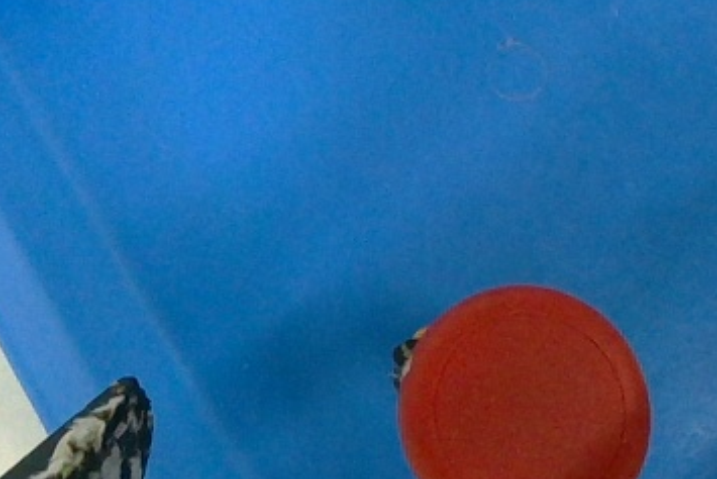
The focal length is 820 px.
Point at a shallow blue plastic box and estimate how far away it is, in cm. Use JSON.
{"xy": [233, 100], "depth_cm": 21.1}
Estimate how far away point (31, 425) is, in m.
0.195
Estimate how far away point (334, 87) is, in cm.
21.1
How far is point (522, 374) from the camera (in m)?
0.119
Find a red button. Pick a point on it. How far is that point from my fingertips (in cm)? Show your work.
Where the fingertips would meet: at (493, 406), depth ~ 10.0 cm
Red button: at (526, 397), depth ~ 11.8 cm
Forward = object depth - fingertip depth = 11.8 - 10.0 = 1.8 cm
Right of the fingertips ~ 0.6 cm
Down from the fingertips ~ 0.3 cm
Total distance = sqrt(forward**2 + right**2 + down**2) = sqrt(1.8**2 + 0.6**2 + 0.3**2) = 1.9 cm
